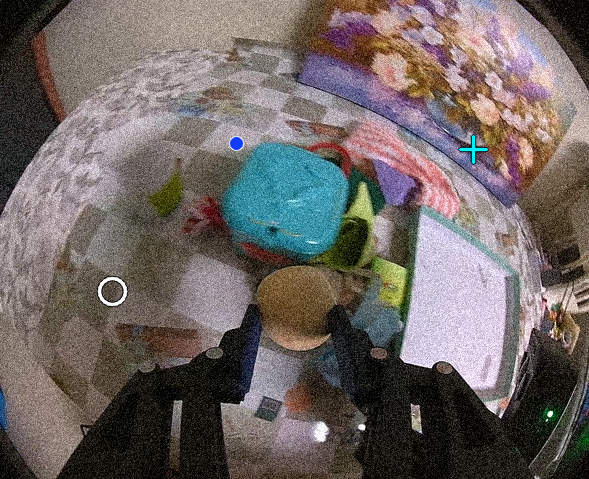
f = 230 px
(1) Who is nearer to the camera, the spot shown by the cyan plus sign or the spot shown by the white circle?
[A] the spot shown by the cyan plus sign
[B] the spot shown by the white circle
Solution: [B]
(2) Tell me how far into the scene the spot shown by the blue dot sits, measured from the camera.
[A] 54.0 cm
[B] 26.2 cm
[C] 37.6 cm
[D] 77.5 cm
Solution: [B]
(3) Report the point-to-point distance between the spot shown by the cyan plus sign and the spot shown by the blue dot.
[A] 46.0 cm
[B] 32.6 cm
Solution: [A]
